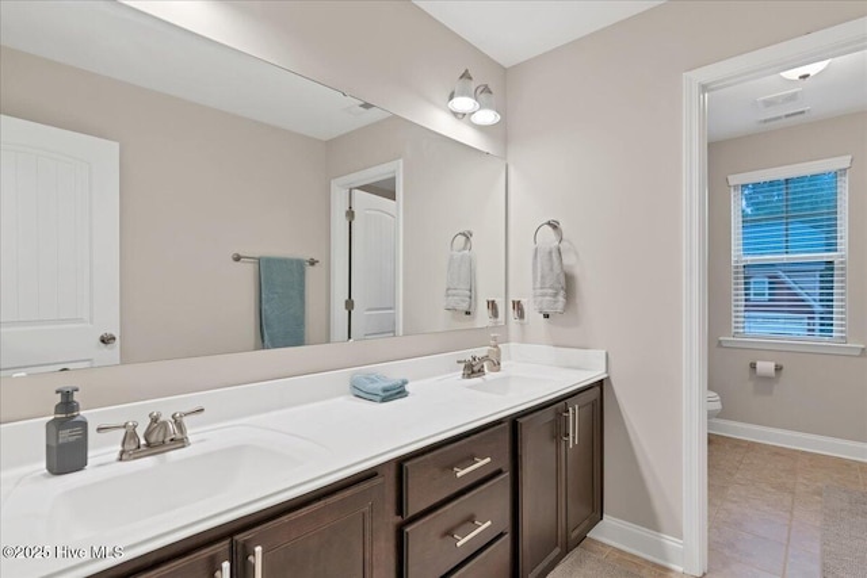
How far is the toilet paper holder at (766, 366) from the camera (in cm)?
348.6
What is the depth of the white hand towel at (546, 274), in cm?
223.4
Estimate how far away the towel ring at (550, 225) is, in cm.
231.7
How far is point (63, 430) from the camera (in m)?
0.98
